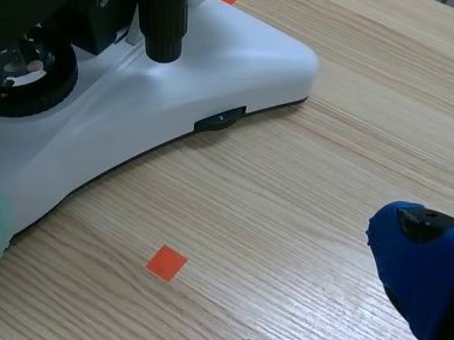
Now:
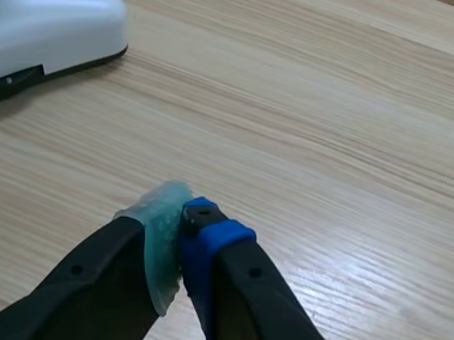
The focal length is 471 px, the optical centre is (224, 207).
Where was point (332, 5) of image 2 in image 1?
out of view
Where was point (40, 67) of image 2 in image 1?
[244, 108]
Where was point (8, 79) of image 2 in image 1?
[221, 117]
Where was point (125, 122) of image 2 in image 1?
[306, 161]
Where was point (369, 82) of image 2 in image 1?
out of view
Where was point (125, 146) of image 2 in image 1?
[307, 183]
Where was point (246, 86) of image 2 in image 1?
[408, 138]
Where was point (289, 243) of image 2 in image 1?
hidden
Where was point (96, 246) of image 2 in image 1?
on the gripper
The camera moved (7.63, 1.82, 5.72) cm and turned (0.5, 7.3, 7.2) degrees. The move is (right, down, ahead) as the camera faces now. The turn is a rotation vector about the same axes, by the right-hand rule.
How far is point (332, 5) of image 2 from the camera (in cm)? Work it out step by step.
In image 1: out of view, so can't triangulate
Estimated depth: about 40.4 cm
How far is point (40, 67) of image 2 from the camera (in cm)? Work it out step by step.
In image 1: (244, 108)
Lens distortion: small
Corrected for the turn = (244, 108) rotated by (-0.5, -7.3, -7.2) degrees = (172, 114)
Shift in x = 172 - 40 = 132 px
Pixels from centre = 172 - 224 = -52 px
Depth = (focal length * move right - pixels from centre * move ahead) / shift = (471 * 7.63 - (-52) * 5.72) / 132 = (3593.73 - (-297.44)) / 132 = 3891.17 / 132 = 29.5 cm
